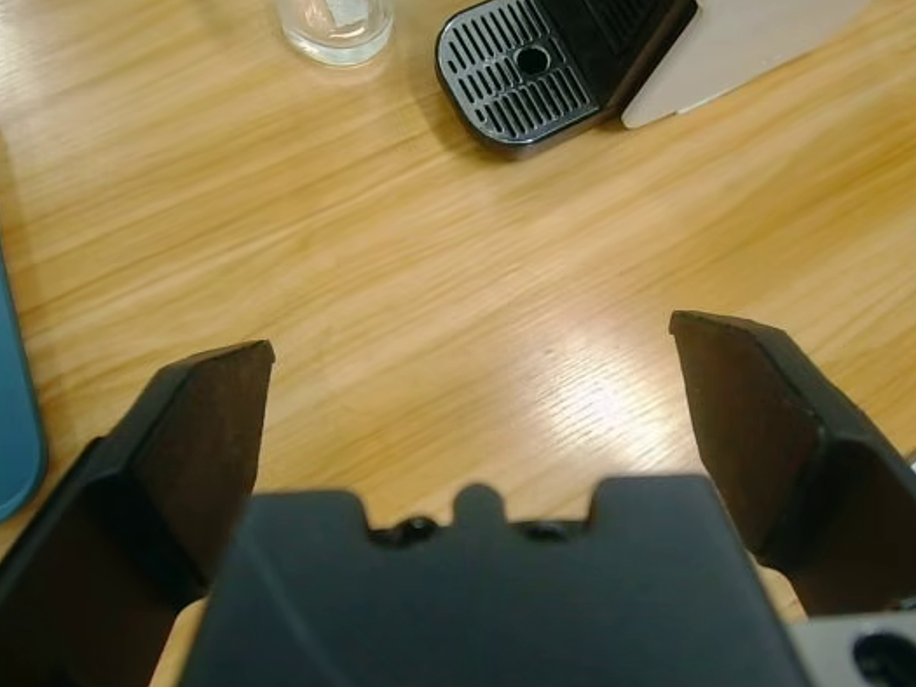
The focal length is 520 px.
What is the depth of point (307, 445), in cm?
27.6
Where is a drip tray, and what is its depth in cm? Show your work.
Position in the image: (515, 86)
Edges: (472, 8), (547, 141)
Size in pixels = sqrt((547 - 472)^2 + (141 - 8)^2) = 153 px
Physical size ≈ 8.5 cm
Distance = focal length * physical size / size in pixels = 520 * 8.5 / 153 = 28.9 cm
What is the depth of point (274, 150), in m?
0.289
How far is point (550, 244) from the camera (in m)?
0.310
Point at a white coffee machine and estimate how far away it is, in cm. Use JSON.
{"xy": [635, 25], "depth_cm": 24.6}
